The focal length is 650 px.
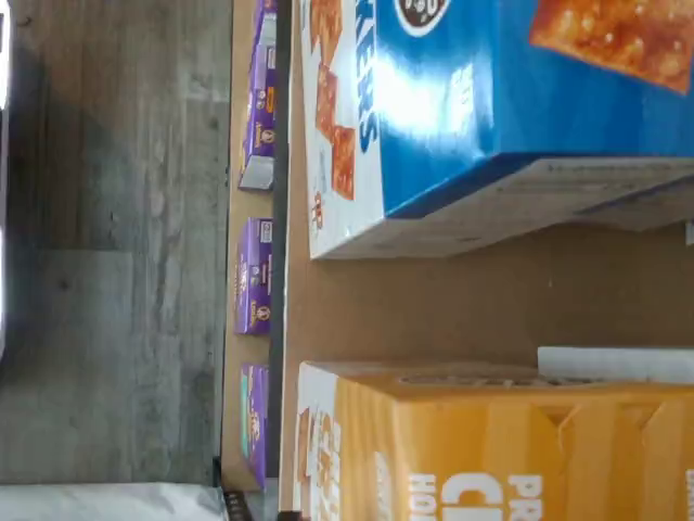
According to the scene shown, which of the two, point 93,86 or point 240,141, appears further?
point 93,86

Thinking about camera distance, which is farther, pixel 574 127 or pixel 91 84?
pixel 91 84

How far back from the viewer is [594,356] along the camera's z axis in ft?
0.980

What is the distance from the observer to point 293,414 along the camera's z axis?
31.7 cm

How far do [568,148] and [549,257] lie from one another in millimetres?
242

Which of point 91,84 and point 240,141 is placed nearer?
point 240,141

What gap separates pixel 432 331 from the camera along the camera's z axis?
33.8 centimetres

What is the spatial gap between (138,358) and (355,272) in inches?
29.30

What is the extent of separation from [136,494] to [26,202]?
452mm

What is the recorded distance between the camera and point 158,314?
1000 millimetres

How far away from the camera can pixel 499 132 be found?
12.7cm

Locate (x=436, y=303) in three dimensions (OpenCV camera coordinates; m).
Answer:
(0.042, 0.016, 0.340)

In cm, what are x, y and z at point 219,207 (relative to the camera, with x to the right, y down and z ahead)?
(-21.7, -10.2, 103.9)

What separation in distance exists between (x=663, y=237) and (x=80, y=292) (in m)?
0.839

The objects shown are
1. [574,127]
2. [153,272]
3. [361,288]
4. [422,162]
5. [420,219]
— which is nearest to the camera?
[574,127]

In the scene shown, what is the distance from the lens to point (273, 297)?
0.376 metres

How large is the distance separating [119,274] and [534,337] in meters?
0.785

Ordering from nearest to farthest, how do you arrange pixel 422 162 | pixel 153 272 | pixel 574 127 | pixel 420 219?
pixel 574 127 → pixel 422 162 → pixel 420 219 → pixel 153 272

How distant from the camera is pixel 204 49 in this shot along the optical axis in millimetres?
1059

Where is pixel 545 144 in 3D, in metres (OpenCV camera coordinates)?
(0.036, -0.024, 0.125)

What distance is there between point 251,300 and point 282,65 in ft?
1.378

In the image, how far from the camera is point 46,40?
100.0 centimetres

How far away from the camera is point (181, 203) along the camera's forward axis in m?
1.025
